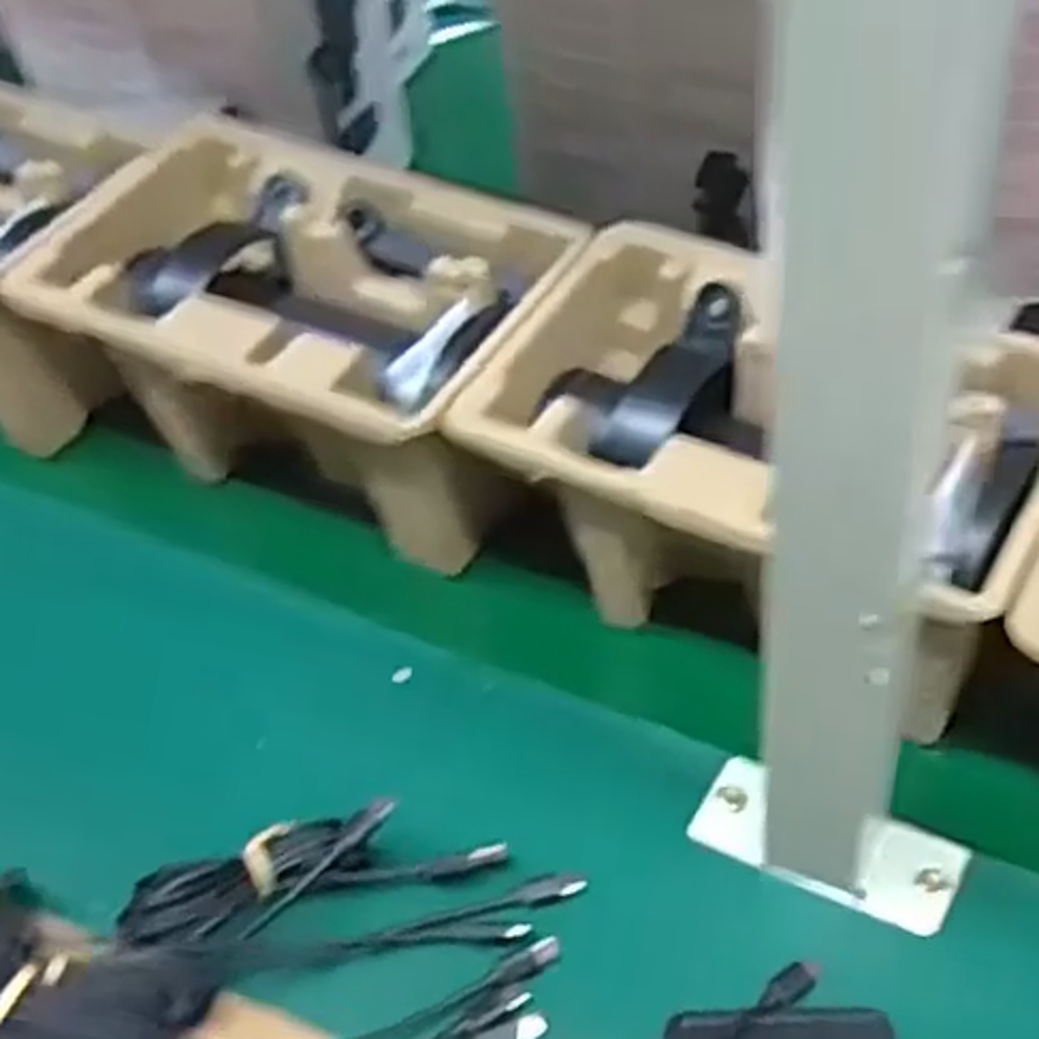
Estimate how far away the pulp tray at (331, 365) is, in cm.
62.3
